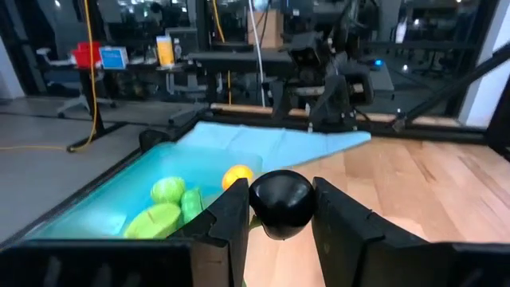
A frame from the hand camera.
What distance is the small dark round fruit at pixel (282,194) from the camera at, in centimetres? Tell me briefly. Looking through the camera, the small dark round fruit at pixel (282,194) is about 8.9cm away.
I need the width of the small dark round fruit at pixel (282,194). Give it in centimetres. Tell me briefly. For the small dark round fruit at pixel (282,194), the width is 2.2cm.
